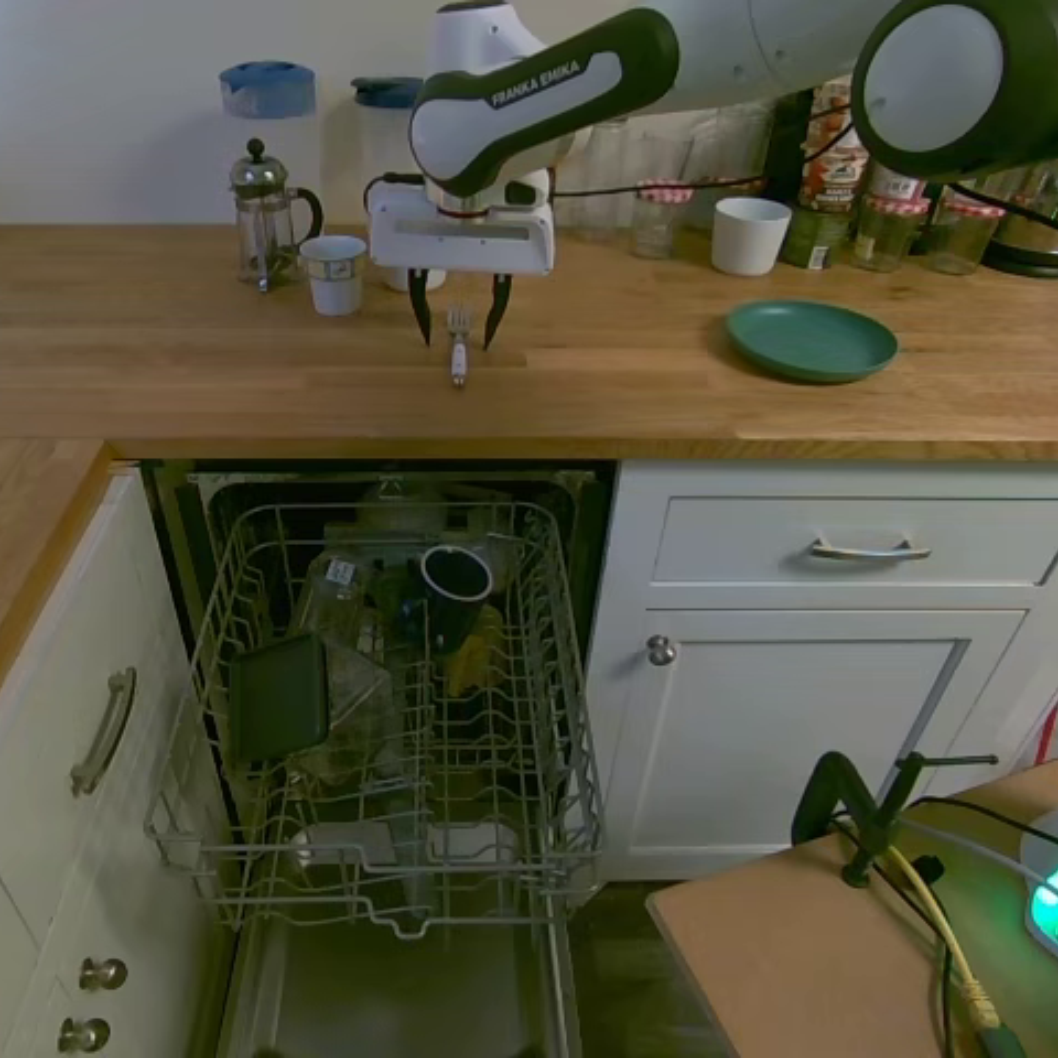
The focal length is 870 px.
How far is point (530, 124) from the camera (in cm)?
67.1
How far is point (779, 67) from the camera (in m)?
0.576
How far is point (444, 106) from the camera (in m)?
0.710
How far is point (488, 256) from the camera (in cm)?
93.1
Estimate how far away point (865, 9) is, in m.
0.521
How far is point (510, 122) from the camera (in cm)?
68.0
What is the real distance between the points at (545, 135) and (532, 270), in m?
0.267
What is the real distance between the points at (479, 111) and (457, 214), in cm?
20.2
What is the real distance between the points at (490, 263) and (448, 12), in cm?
24.2
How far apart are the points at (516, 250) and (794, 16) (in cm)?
40.2
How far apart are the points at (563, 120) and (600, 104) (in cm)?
3.3
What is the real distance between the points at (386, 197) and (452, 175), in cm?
18.9
